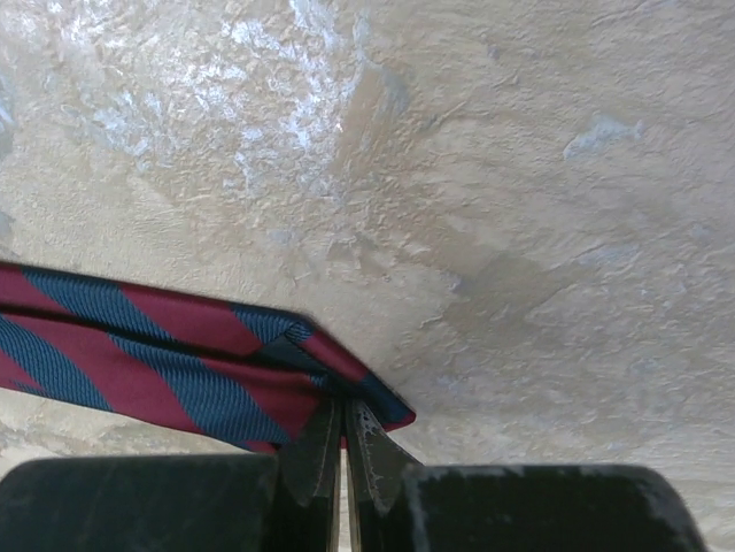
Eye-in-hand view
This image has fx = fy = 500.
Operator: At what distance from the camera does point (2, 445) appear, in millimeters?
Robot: 217 millimeters.
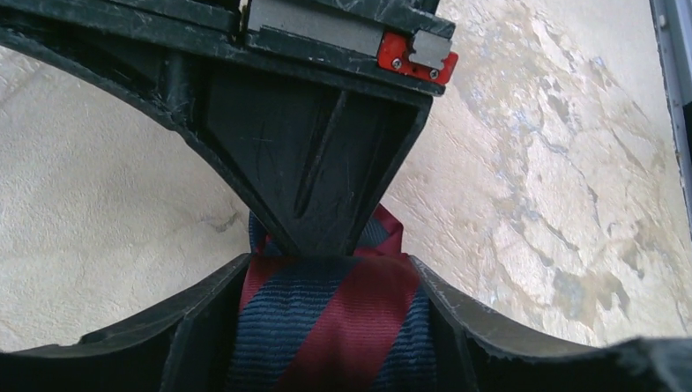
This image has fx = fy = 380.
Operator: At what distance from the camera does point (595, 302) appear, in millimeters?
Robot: 191 millimeters.
